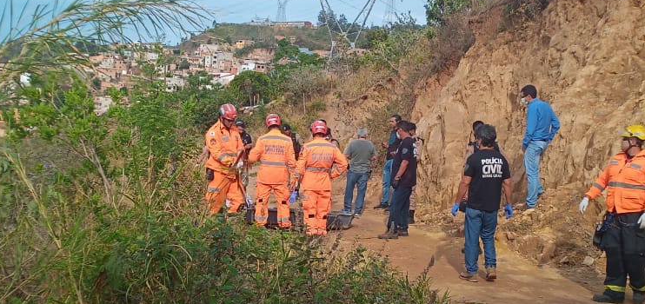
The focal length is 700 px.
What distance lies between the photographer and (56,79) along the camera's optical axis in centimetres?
374

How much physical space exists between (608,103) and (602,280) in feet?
14.0

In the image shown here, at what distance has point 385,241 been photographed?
34.8 feet

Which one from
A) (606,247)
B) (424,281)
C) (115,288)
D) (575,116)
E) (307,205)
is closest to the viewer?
(115,288)

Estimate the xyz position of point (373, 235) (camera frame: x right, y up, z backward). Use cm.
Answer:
(82, -135, -1117)

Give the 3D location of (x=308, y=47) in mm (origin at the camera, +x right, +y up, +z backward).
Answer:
(-1152, 8297, -55324)

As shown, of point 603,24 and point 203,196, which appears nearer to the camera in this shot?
point 203,196

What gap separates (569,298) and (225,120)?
15.4 feet

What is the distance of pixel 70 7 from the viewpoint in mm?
3678

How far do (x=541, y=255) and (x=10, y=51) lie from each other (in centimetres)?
756

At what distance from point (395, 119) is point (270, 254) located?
7591 millimetres

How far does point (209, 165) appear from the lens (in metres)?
9.08

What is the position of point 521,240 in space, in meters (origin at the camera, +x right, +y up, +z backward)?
(2.81, -1.25, -9.83)

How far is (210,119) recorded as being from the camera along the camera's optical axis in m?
30.5

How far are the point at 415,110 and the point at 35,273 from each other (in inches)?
606

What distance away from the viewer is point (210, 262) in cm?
437

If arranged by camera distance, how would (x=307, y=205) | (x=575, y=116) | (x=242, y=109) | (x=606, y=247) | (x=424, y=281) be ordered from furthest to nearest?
(x=242, y=109) > (x=575, y=116) > (x=307, y=205) > (x=606, y=247) > (x=424, y=281)

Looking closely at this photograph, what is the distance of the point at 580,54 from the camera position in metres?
13.0

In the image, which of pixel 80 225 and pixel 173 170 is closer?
pixel 80 225

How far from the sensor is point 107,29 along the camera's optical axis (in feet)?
12.6

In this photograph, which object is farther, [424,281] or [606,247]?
[606,247]

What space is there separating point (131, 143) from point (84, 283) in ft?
7.99

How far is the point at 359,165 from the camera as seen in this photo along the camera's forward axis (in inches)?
500
